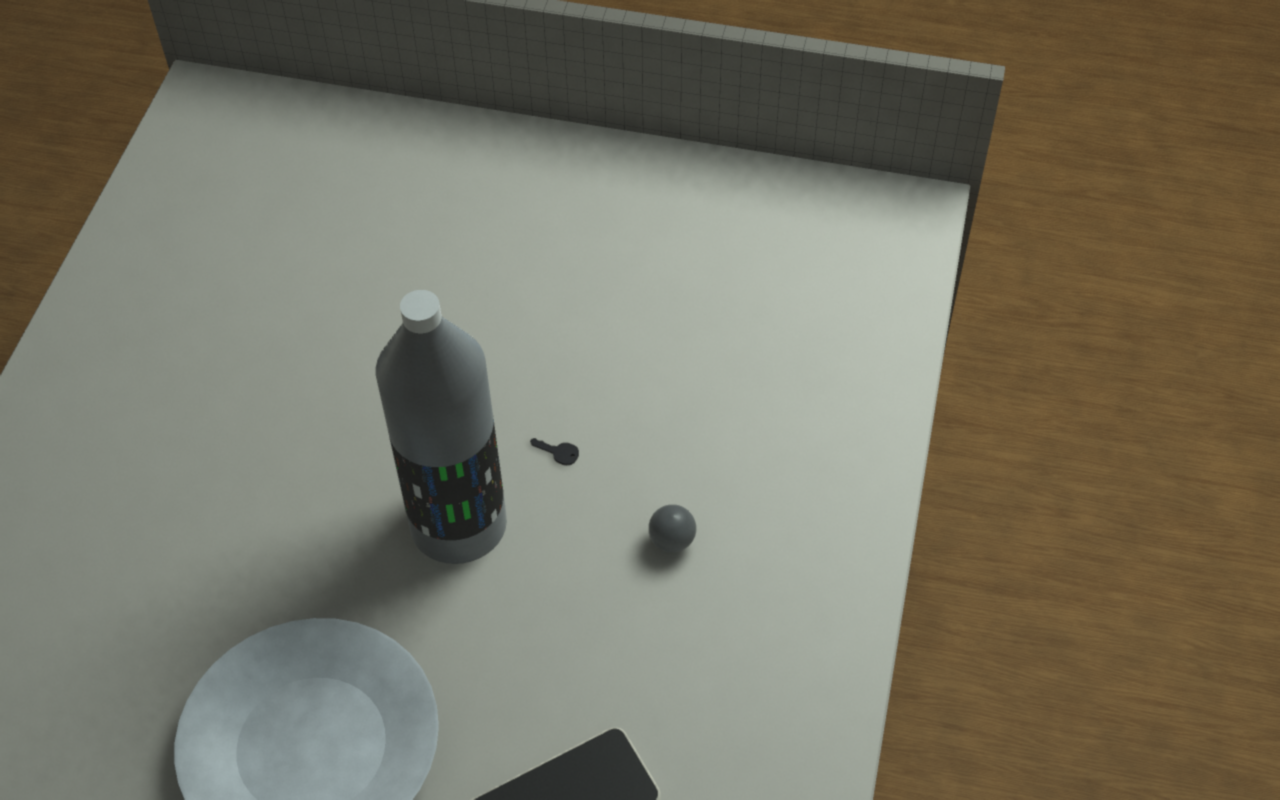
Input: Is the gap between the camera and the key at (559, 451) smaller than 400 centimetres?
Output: yes
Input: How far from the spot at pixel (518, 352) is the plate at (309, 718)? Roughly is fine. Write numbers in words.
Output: forty-two centimetres
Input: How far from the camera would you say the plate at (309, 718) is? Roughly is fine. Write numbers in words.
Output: one hundred forty-six centimetres
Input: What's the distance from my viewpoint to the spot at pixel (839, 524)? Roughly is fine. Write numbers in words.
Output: one hundred fifty-seven centimetres
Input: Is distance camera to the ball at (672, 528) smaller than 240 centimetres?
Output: yes
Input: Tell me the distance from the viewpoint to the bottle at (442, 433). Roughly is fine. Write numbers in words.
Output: one hundred thirty-eight centimetres
